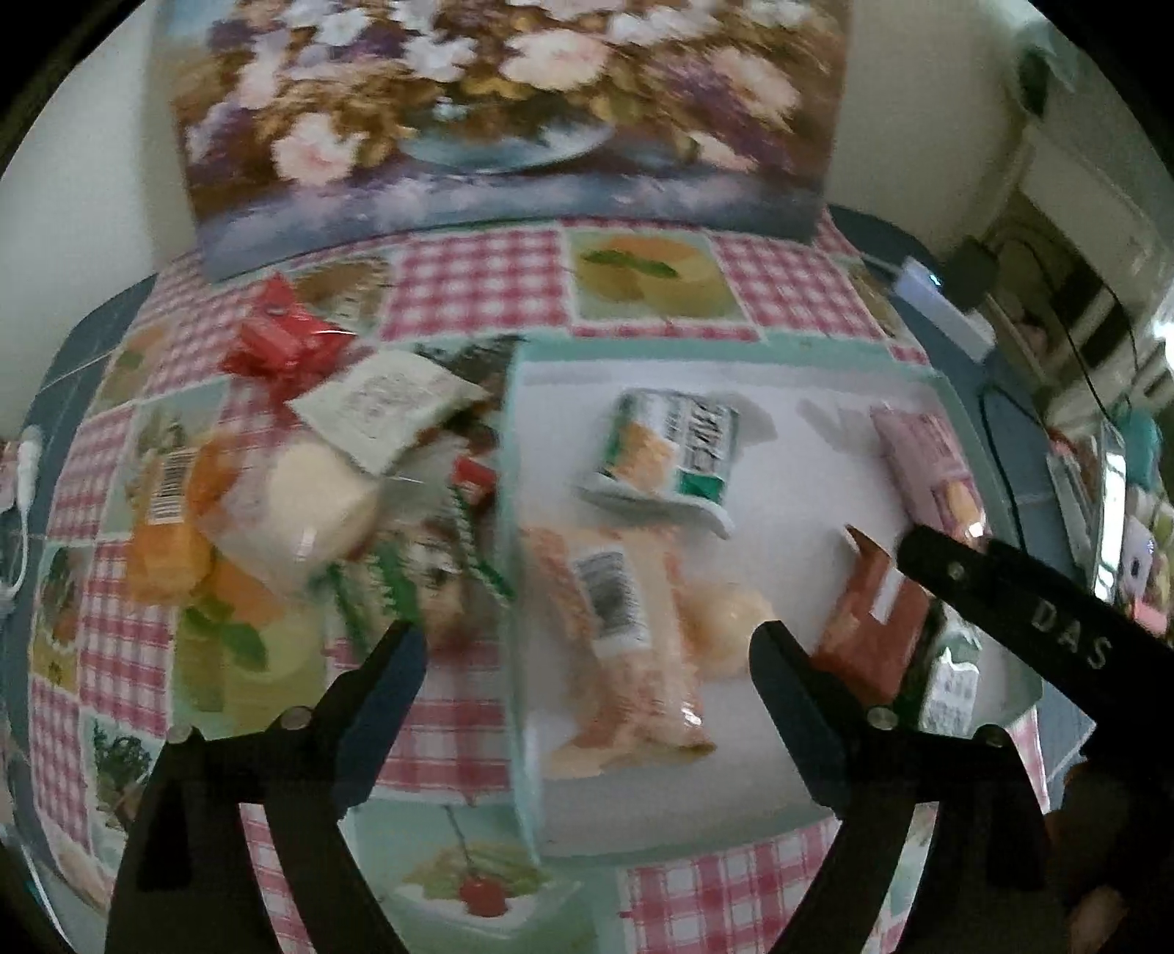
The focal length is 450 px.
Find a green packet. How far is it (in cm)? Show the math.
Position in the image: (670, 445)
Edges: (608, 439), (730, 471)
Span in pixels = sqrt((730 - 608)**2 + (471 - 439)**2) = 126 px
True span ~ 5.6 cm
Depth = focal length * true span / span in pixels = 450 * 5.6 / 126 = 20.0 cm
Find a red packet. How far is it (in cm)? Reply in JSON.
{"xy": [870, 637], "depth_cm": 15.9}
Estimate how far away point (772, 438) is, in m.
0.231
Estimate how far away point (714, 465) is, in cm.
18.8
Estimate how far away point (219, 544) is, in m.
0.167
